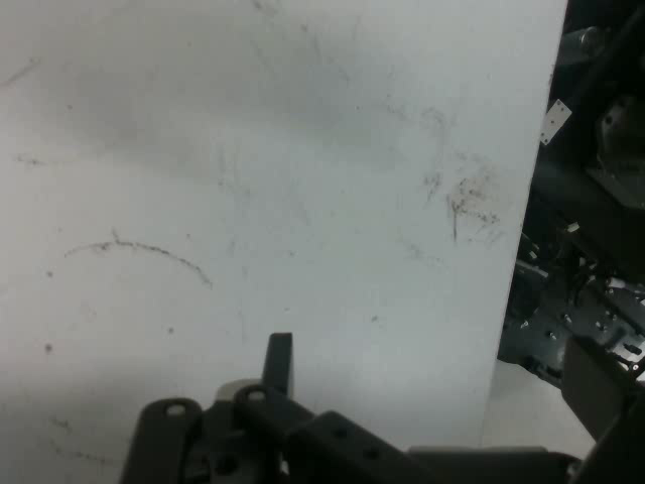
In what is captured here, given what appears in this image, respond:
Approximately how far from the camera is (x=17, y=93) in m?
0.266

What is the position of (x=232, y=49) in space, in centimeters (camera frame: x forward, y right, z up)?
(28.1, -4.2, 8.8)

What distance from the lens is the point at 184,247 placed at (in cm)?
29.3

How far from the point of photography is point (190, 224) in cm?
29.2

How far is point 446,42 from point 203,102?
0.402 feet

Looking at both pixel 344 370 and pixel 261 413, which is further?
pixel 344 370

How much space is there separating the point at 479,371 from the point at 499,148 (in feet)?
0.402

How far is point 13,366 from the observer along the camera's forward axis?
28.7cm

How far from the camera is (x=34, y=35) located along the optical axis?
26.4cm

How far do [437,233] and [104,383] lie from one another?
18.3 cm

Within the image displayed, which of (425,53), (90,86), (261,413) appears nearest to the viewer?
(261,413)

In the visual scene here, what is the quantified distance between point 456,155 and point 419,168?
0.067ft

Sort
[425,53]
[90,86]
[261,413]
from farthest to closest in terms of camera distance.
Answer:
[425,53] > [90,86] > [261,413]

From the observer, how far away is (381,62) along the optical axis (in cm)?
29.7

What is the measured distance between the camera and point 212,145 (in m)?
0.287

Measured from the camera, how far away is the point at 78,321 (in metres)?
0.289

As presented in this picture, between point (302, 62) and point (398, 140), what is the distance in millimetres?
61

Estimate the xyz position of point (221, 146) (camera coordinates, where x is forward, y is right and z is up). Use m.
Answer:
(0.288, -0.048, 0.045)

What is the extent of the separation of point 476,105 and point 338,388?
0.164 m

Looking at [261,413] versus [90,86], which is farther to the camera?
[90,86]

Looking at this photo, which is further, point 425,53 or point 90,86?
point 425,53

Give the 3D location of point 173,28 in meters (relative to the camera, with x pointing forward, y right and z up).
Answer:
(0.275, -0.067, 0.095)

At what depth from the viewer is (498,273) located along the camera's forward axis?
1.086ft
